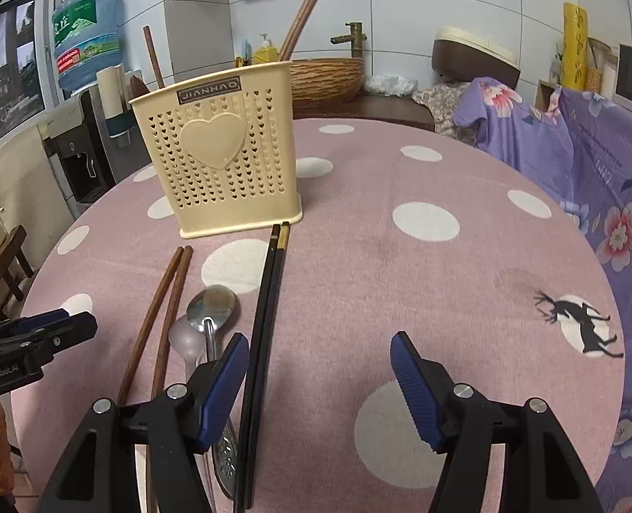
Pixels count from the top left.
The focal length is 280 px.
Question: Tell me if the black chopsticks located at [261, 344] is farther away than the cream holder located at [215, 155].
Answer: no

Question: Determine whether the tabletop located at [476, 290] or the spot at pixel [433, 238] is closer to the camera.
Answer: The tabletop located at [476, 290] is in front.

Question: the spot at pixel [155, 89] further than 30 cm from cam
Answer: yes

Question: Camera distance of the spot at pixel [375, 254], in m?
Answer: It's 0.231 m away.

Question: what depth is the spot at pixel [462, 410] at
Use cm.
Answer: I'd say 6.3 cm.

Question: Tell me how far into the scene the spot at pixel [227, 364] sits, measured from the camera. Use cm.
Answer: 9.0 cm.

